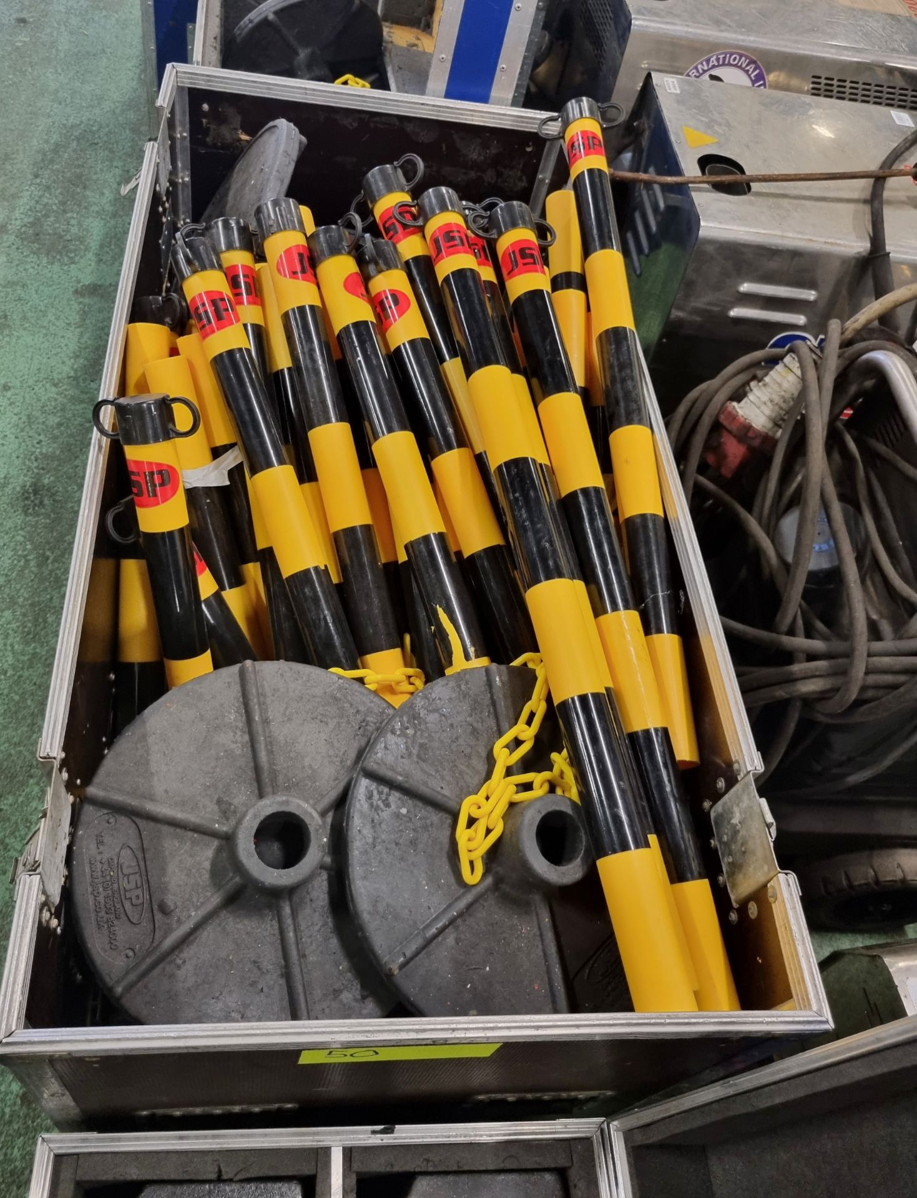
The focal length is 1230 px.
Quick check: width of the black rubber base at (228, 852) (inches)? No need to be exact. 14 in
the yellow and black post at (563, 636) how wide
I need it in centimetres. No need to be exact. 6 cm
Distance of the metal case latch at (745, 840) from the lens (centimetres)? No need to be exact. 119 cm
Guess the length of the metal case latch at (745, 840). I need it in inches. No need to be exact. 5 in
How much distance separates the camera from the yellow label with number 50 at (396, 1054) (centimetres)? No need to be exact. 103 cm
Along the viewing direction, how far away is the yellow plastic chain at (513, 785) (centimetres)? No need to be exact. 122 cm
